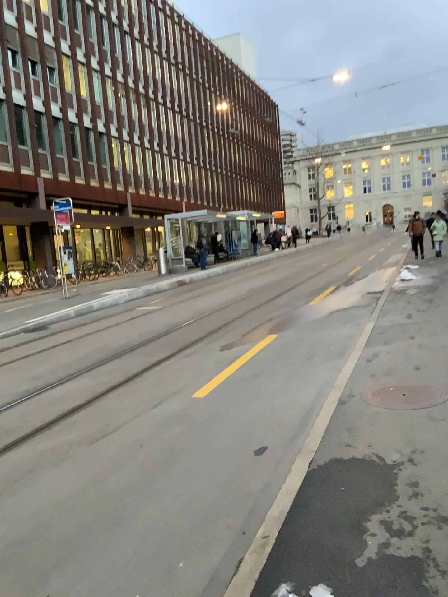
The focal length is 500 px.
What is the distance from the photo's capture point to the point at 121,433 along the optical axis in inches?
179

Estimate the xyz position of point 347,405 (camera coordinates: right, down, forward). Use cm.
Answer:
(109, 100, 436)

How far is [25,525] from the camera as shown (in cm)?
316

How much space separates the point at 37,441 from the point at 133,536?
198 centimetres

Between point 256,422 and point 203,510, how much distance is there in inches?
56.2

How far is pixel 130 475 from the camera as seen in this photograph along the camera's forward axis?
12.2ft

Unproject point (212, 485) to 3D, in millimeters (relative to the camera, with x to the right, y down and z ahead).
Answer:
(-73, 1330, 3424)

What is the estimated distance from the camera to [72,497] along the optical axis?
11.4ft

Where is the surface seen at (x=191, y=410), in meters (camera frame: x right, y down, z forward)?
(-0.32, 1.19, 4.98)

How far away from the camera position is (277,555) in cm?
247

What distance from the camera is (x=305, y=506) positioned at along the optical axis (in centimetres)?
288

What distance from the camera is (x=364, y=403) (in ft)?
14.3

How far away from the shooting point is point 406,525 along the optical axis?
2.55 meters

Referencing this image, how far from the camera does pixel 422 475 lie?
3006 millimetres

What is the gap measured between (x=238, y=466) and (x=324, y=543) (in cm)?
124
